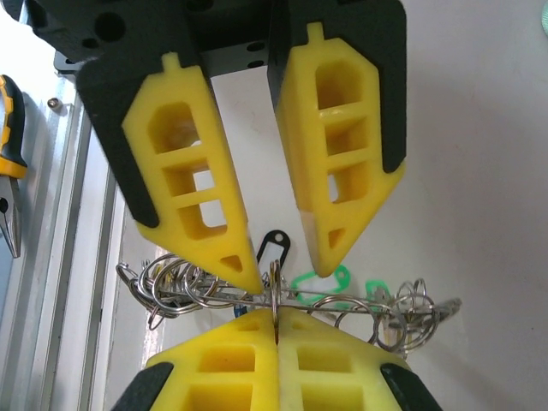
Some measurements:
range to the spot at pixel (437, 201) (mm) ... 275
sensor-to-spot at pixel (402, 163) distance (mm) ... 85
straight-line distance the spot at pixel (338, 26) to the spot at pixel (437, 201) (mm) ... 239
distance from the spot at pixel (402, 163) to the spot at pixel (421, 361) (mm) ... 222
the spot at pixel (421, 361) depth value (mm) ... 249
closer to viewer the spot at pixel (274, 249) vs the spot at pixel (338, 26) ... spot at pixel (338, 26)
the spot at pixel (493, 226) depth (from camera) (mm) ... 270
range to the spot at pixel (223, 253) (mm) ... 86
